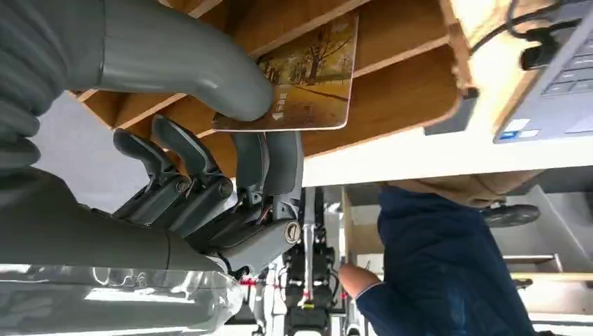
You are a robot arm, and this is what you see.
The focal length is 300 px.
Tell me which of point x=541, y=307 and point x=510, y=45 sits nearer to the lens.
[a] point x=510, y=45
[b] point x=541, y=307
a
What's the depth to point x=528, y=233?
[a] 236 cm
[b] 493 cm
a
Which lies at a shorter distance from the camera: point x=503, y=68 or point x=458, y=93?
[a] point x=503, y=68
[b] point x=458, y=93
b
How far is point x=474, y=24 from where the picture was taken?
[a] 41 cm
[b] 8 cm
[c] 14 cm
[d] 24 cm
d
